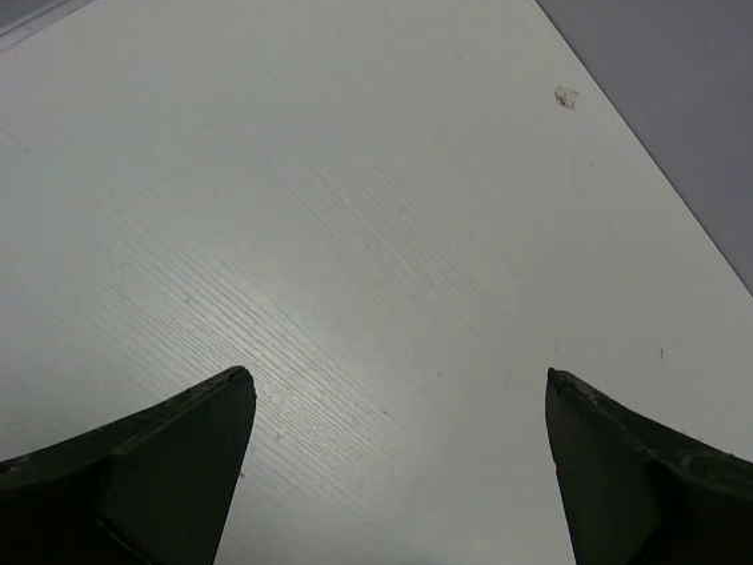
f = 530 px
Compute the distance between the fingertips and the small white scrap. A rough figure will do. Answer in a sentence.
Measured from the fingertips, the small white scrap is 44 centimetres away.
